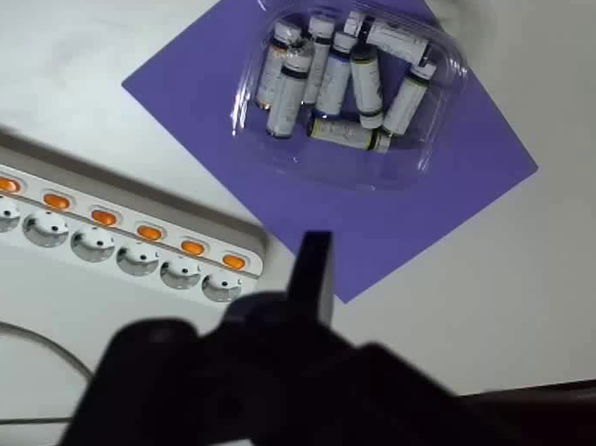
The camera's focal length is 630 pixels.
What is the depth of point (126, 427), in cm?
8.6
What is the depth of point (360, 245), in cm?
67.8
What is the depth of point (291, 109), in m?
0.55
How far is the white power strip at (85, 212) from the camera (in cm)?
59.1
